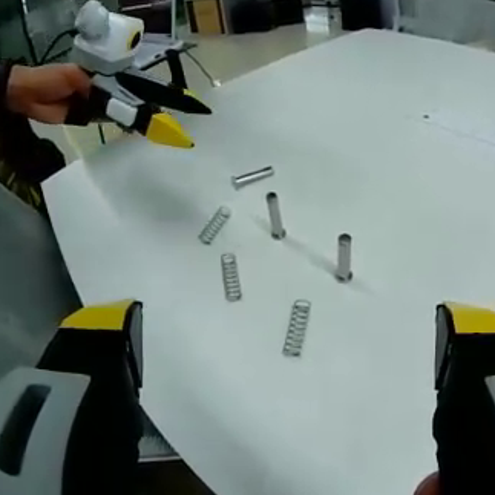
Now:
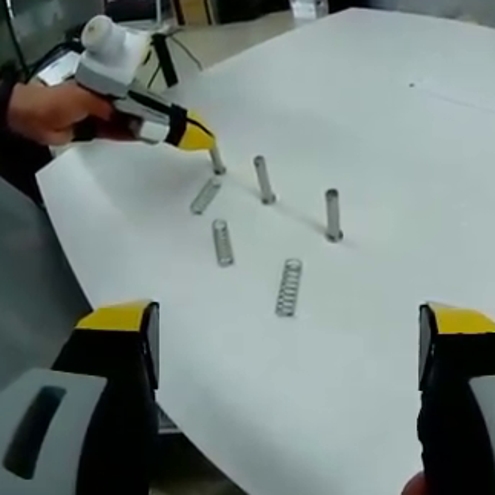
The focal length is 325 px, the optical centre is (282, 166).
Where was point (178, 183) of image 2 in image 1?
[186, 206]
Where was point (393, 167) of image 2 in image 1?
[405, 206]
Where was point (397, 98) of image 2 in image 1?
[411, 130]
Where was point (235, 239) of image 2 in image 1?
[243, 274]
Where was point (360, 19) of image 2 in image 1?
[373, 40]
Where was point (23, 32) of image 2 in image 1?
[36, 28]
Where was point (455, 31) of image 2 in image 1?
[470, 58]
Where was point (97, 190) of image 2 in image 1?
[103, 208]
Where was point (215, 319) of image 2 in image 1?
[221, 354]
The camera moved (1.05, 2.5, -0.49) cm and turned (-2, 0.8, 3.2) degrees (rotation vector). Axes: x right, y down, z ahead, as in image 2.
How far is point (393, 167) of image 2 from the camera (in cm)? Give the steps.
In image 1: (405, 206)
Lens distortion: too large to triangulate
Estimated depth ≈ 38.0 cm
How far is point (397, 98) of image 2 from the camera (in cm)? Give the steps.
In image 1: (411, 130)
Lens distortion: too large to triangulate
Estimated depth ≈ 51.6 cm
